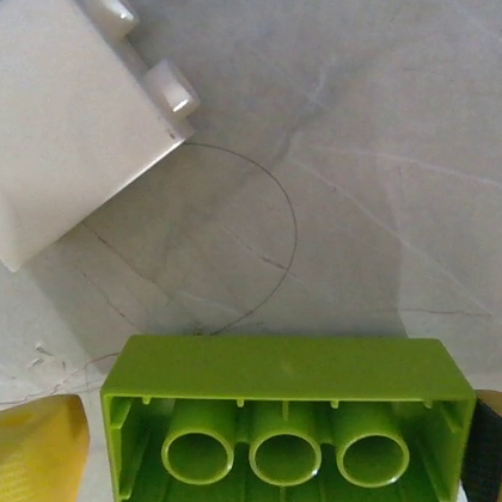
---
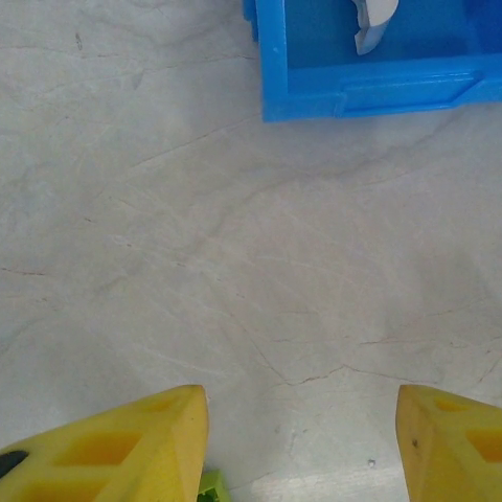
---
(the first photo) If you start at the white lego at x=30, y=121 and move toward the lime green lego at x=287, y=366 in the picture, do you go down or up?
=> Down.
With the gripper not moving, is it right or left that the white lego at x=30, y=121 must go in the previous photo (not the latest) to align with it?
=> Right.
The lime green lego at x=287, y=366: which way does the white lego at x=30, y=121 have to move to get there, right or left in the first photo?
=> Right.
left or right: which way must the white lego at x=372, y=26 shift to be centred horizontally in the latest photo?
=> Left.
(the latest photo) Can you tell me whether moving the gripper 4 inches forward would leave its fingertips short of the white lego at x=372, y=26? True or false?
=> True.
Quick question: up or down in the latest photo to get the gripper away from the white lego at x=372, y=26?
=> Down.
